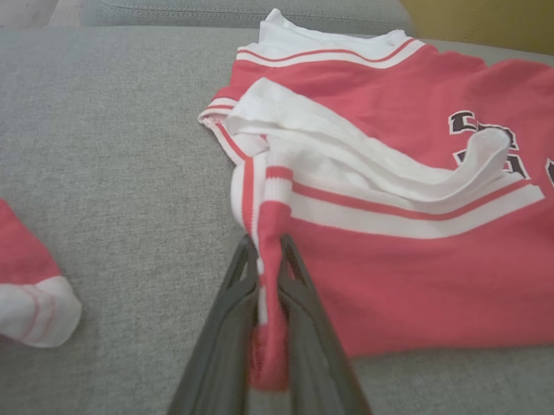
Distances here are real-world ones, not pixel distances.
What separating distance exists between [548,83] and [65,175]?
0.368m

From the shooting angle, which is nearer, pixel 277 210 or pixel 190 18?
pixel 277 210

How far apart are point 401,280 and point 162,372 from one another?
9.9 cm

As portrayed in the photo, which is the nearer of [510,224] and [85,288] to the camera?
[85,288]

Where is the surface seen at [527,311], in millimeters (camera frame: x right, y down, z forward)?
(109, 45, 128)

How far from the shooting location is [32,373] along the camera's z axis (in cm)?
9.3

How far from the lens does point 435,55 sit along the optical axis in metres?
0.244

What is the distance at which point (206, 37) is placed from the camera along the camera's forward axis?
0.869ft

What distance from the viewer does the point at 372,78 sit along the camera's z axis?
229 millimetres

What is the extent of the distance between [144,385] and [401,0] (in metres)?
0.774

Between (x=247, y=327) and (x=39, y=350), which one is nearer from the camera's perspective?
(x=247, y=327)

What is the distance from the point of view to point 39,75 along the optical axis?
0.635ft

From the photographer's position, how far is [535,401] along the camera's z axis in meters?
0.117

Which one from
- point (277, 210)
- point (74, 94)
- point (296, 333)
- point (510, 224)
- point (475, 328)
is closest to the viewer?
point (296, 333)

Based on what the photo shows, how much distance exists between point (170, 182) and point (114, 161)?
1.29 inches

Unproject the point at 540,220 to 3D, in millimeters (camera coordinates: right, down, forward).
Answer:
(130, 6, 147)

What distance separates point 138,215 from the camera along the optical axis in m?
0.134

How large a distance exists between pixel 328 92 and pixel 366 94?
0.089 feet

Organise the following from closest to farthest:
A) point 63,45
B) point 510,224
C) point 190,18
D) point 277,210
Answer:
point 277,210
point 510,224
point 63,45
point 190,18

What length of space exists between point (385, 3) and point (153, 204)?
0.577m

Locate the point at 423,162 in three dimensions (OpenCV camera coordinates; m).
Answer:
(0.084, -0.026, 0.176)

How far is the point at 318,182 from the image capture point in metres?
0.127

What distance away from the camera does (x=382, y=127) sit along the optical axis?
0.195m
